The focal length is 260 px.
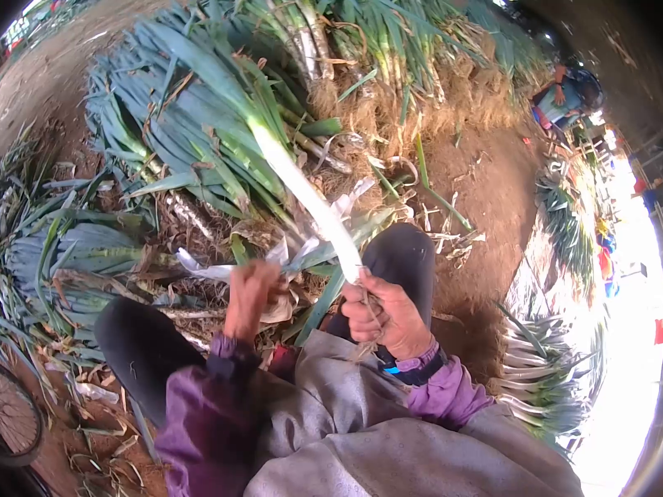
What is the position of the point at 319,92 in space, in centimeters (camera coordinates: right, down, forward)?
(-2.6, -39.9, 56.3)

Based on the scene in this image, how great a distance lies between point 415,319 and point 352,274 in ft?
0.342

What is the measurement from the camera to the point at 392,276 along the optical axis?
0.428 metres

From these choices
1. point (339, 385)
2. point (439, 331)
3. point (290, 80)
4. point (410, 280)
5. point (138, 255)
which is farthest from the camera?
point (439, 331)

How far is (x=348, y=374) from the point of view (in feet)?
1.154

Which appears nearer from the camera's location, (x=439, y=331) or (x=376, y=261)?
(x=376, y=261)

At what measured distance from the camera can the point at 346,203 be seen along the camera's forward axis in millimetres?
653

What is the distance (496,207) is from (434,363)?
1.132 metres

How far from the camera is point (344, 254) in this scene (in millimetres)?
337

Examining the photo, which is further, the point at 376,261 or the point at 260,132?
the point at 376,261

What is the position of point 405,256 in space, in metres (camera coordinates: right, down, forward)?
(0.129, 0.013, 0.435)

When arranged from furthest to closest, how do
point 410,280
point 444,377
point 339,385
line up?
1. point 410,280
2. point 339,385
3. point 444,377

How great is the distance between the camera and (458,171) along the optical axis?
108.7 cm

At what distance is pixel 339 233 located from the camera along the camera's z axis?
13.46 inches

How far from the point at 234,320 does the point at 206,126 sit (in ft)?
1.357

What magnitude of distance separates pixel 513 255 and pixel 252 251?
1.245 m

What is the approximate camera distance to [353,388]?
0.332 metres

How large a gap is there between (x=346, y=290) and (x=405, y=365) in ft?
0.438

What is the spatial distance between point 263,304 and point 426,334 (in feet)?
0.747

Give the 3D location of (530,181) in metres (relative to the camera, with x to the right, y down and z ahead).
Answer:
(1.471, -0.505, 1.406)

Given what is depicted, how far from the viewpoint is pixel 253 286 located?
318 millimetres

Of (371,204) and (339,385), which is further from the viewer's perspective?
(371,204)

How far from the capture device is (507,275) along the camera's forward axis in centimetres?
103.7
